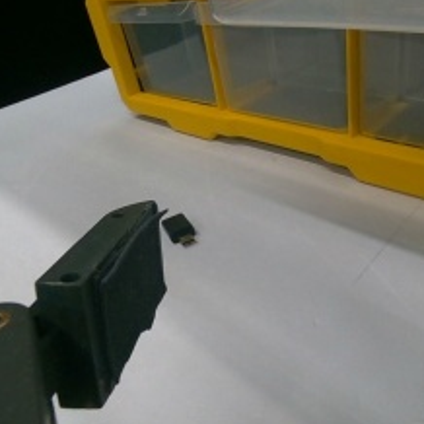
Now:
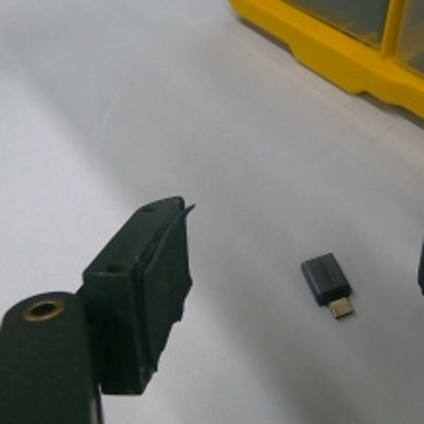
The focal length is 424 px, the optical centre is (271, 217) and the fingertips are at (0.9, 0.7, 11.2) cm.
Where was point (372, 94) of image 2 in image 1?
[221, 134]
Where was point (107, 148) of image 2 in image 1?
[37, 199]
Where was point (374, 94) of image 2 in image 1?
[222, 133]
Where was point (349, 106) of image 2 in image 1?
[209, 146]
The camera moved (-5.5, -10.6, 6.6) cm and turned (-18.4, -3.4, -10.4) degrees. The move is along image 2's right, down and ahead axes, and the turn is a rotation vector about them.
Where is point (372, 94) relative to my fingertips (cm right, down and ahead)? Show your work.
Match in image 1: (221, 134)
Lens distortion: small
With the camera's turn undone = (221, 134) rotated by (18.4, 3.4, 10.4) degrees = (273, -28)
Shift in y = -28 - 94 = -122 px
Pixels from centre = -28 - 217 = -245 px
Depth = (focal length · move down - pixels from centre · move ahead) / shift = (424 · (-10.6) - (-245) · 6.6) / (-122) = (-4494.4 - (-1617)) / (-122) = -2877.4 / (-122) = 23.6 cm
Right of the camera = (x - centre x) · depth / focal length = (372 - 271) · 23.6 / 424 = 5.6 cm
Down from the camera = (y - centre y) · depth / focal length = (94 - 217) · 23.6 / 424 = -6.8 cm
From the fingertips = (right, down, depth) - fingertips = (5.6, -6.8, 23.6) - (0.9, 0.7, 11.2) = (4.7, -7.5, 12.4) cm
Between the fingers? no
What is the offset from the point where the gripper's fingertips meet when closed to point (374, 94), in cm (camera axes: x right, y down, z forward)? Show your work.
Match in image 1: (222, 133)
Lens distortion: small
With the camera's turn undone = (222, 133) rotated by (18.4, 3.4, 10.4) degrees = (274, -29)
Shift in y = -29 - 94 = -123 px
Pixels from centre = -29 - 217 = -246 px
Depth = (focal length · move down - pixels from centre · move ahead) / shift = (424 · (-10.6) - (-246) · 6.6) / (-123) = (-4494.4 - (-1623.6)) / (-123) = -2870.8 / (-123) = 23.3 cm
Right of the camera = (x - centre x) · depth / focal length = (374 - 271) · 23.3 / 424 = 5.7 cm
Down from the camera = (y - centre y) · depth / focal length = (94 - 217) · 23.3 / 424 = -6.8 cm
From the fingertips = (right, down, depth) - fingertips = (5.7, -6.8, 23.3) - (0.9, 0.7, 11.2) = (4.8, -7.5, 12.1) cm
Between the fingers? no
